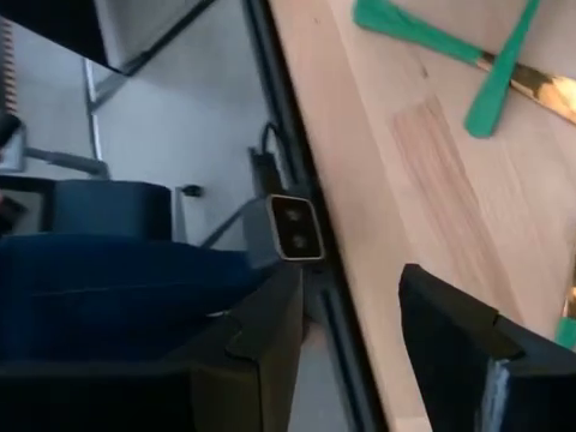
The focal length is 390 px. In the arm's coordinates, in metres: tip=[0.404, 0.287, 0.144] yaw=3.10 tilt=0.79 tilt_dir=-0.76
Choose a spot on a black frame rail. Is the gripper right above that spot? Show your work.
Black frame rail: at (354, 347)
Spot straight below the gripper: (487, 273)
Gap right in the image ~ -0.083 m
Gap up in the image ~ -0.049 m
Image right, in the arm's axes = (cos(yaw), sin(yaw)) = (cos(3.10), sin(3.10)) = (-0.999, 0.042)
Image up, in the arm's axes = (-sin(yaw), cos(yaw)) = (-0.042, -0.999)
Move = gap right * image right + gap up * image up = -0.083 * (-0.999, 0.042) + (-0.049) * (-0.042, -0.999) = (0.085, 0.045) m
New position = tip + move = (0.404, 0.287) + (0.085, 0.045) = (0.489, 0.332) m
Distance to move = sqrt(0.085**2 + 0.045**2) = 0.096 m
Lined up (within 0.02 m)? 0.096 >= 0.02, so no
